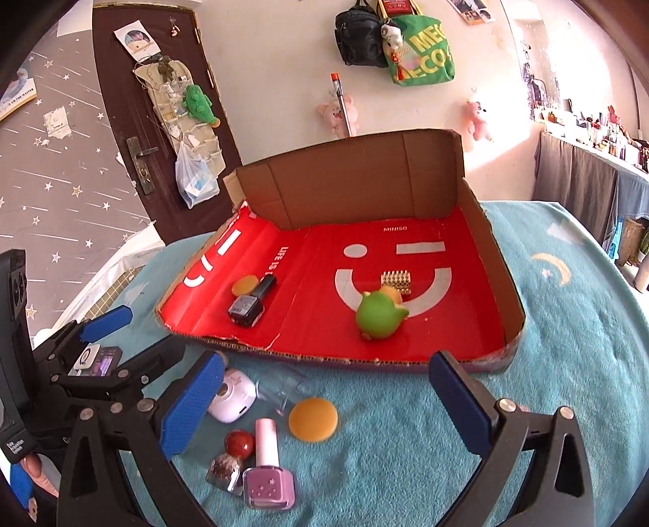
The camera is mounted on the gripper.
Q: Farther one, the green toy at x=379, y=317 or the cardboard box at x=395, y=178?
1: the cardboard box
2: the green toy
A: 1
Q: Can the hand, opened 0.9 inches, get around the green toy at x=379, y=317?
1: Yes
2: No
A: 2
